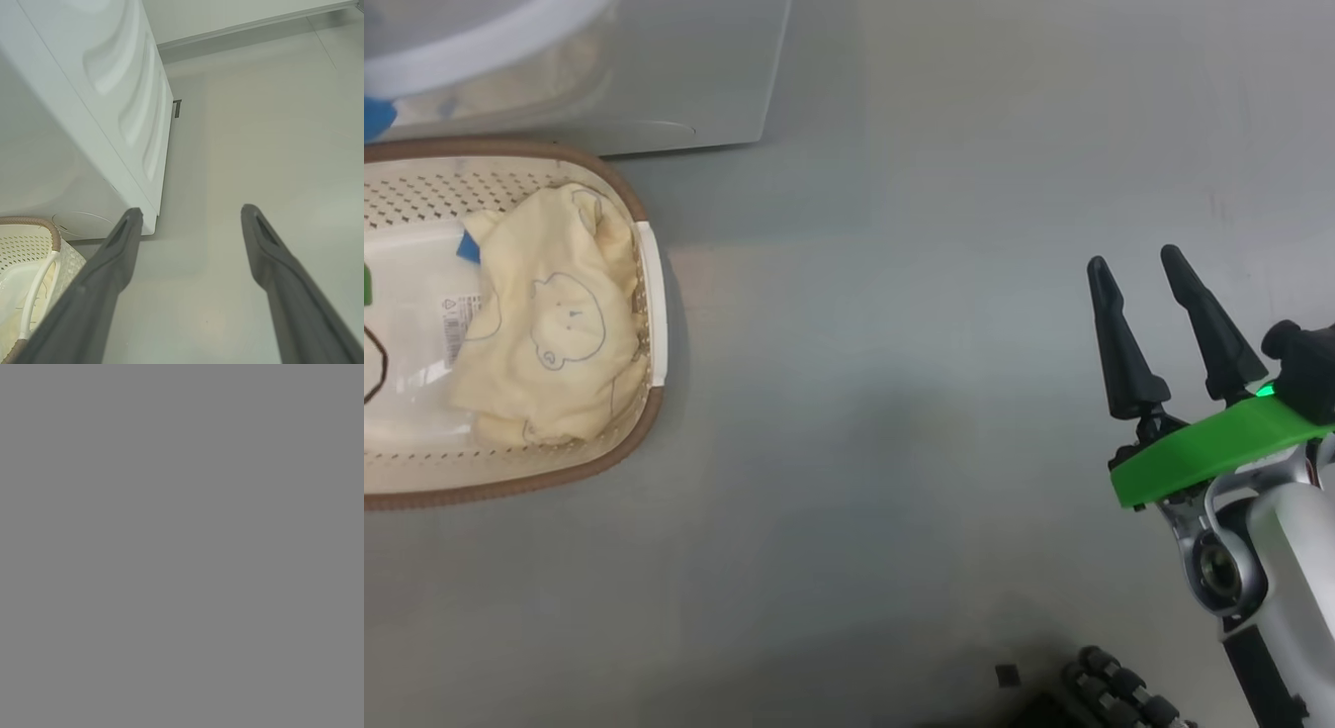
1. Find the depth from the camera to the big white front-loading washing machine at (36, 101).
0.239 meters.
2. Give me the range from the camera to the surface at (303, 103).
0.583 meters.
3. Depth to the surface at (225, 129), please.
0.602 meters.
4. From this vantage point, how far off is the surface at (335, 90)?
0.580 meters.
